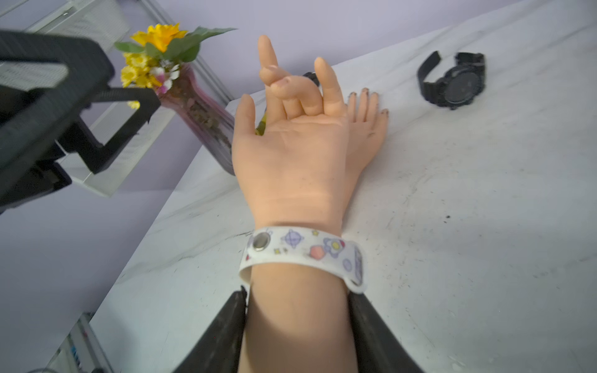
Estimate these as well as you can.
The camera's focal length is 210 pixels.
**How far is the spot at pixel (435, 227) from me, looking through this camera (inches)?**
Roughly 9.1 inches.

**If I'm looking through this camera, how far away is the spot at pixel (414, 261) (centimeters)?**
Roughly 22.5 centimeters from the viewpoint.

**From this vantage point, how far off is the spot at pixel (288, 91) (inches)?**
Roughly 5.9 inches.

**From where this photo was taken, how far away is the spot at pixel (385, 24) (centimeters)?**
It's about 45.1 centimeters away.

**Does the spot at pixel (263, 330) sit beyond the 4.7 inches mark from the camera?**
no

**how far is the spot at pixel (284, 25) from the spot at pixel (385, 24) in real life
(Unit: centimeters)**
About 24.0 centimeters, straight-line.

